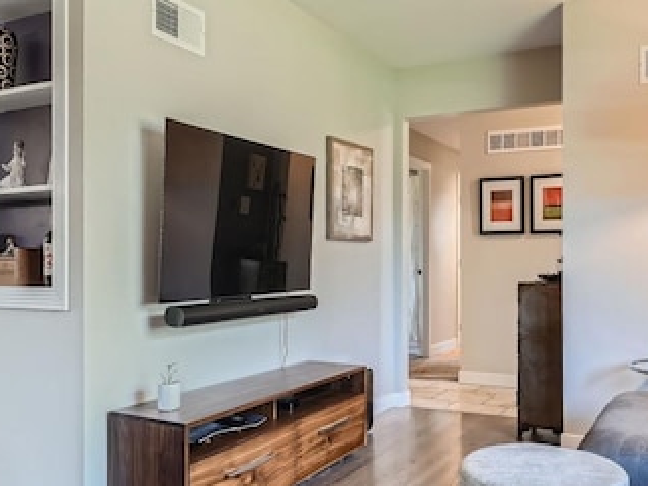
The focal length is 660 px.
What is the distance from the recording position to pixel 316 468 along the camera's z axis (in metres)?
3.22

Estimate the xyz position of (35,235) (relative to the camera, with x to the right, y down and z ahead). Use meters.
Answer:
(-1.25, -0.02, 2.96)

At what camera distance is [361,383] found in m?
3.75

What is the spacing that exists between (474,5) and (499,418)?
2.74 meters

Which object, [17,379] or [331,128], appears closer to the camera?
[17,379]

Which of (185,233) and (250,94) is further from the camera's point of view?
(250,94)

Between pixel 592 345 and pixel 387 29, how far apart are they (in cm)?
232

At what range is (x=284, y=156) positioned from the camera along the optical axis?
11.3 ft

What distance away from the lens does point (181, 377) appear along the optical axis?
300cm

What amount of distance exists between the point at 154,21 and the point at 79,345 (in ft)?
4.56

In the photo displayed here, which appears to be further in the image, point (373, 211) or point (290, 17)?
point (373, 211)

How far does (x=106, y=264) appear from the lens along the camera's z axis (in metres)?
2.64

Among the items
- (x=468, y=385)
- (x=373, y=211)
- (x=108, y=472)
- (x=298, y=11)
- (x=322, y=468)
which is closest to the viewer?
(x=108, y=472)

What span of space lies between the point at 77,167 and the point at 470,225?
4.16 meters

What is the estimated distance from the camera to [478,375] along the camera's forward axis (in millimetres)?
5886

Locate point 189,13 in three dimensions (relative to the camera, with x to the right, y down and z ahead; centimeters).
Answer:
(-60, -104, 308)

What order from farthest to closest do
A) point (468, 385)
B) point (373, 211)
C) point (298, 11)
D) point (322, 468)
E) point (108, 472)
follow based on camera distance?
1. point (468, 385)
2. point (373, 211)
3. point (298, 11)
4. point (322, 468)
5. point (108, 472)

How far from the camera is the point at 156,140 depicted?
2.89 metres

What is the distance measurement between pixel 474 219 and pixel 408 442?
2.66m

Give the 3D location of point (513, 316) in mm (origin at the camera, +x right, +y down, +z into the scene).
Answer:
(1715, 673, 5777)

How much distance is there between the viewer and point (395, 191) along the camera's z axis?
502 centimetres

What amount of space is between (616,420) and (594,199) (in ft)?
5.16

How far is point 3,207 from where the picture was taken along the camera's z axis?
3082 mm
